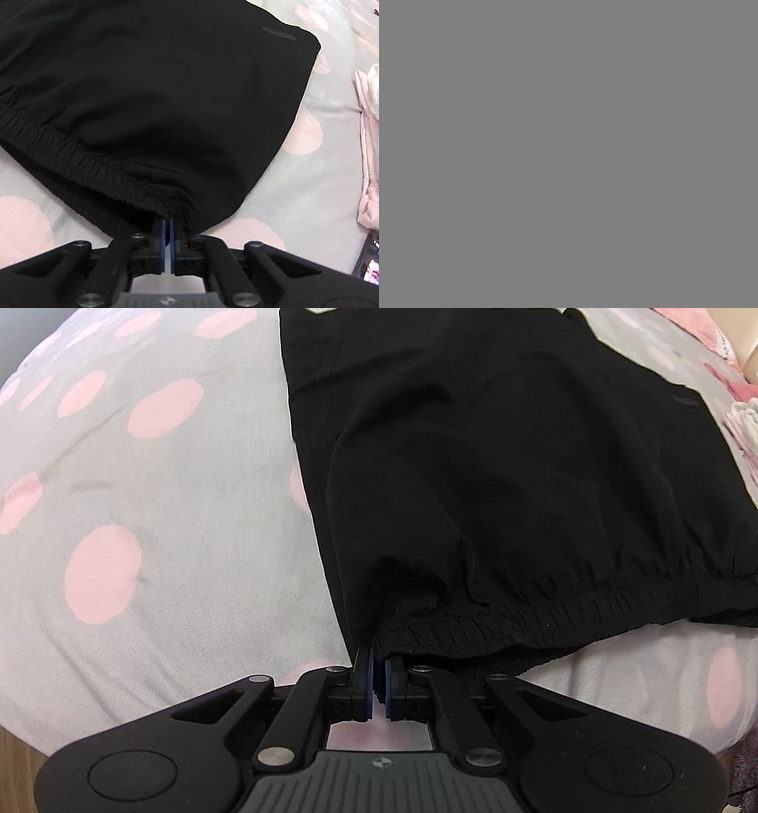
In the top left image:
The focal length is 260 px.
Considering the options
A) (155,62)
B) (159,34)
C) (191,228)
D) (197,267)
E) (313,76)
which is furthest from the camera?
(313,76)

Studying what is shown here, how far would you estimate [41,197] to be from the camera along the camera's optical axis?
17.2 centimetres

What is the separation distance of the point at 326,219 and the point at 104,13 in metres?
0.312

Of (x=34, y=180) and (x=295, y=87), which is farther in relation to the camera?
(x=295, y=87)

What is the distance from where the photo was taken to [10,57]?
188 millimetres

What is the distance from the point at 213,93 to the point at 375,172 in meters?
0.204

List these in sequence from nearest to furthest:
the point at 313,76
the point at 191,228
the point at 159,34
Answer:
1. the point at 191,228
2. the point at 159,34
3. the point at 313,76

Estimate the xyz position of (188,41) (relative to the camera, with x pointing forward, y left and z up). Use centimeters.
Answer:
(27.0, 0.0, 12.2)

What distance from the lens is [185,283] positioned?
157 millimetres

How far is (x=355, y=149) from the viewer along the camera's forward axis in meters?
0.279

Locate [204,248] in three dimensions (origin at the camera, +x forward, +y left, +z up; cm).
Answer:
(9.3, -0.6, -3.4)

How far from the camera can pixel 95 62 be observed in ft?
0.652

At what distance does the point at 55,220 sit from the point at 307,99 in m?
0.292

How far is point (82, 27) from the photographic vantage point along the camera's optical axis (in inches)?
8.87

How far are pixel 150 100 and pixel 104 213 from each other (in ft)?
0.277

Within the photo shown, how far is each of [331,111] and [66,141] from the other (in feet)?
0.968

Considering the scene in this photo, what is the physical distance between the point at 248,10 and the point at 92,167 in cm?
31.6

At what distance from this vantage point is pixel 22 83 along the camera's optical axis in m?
0.178

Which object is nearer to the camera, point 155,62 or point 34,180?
point 34,180

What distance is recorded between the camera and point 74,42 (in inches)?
8.28

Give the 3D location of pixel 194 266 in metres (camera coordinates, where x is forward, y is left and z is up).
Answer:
(0.089, -0.002, -0.040)

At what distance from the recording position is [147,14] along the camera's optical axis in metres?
0.271
